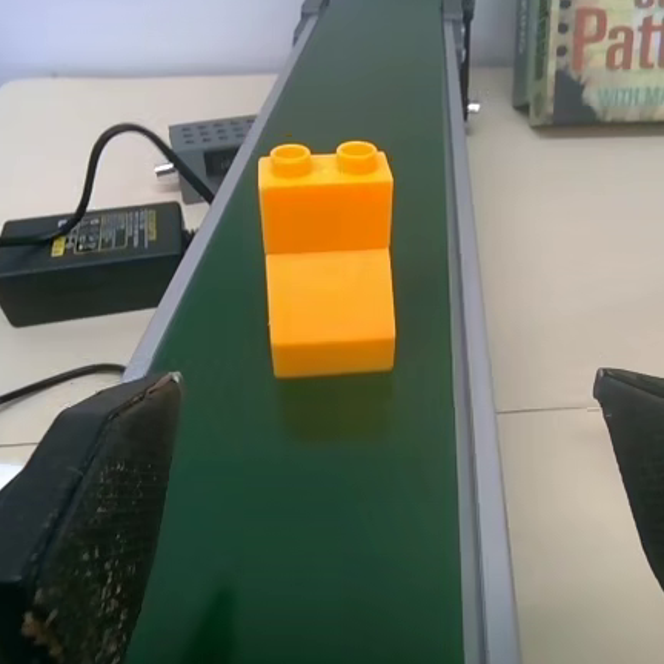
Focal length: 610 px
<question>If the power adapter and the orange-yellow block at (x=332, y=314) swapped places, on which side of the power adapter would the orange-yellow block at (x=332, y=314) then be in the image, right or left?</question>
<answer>left</answer>
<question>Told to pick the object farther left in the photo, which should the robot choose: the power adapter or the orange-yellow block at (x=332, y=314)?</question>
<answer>the power adapter</answer>
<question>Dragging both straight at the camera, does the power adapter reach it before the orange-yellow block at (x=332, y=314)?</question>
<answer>no</answer>
